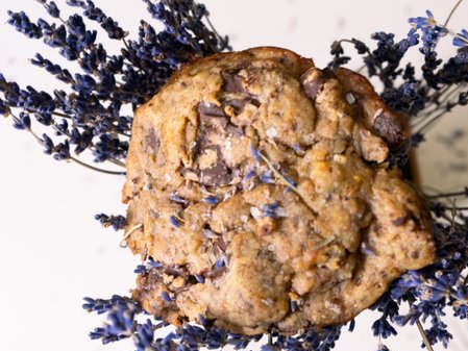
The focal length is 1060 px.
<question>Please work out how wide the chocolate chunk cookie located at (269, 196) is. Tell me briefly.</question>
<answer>Around 9.4 cm, I'd say.</answer>
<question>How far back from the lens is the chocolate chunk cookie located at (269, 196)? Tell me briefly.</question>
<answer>Looks like 31.2 cm.</answer>
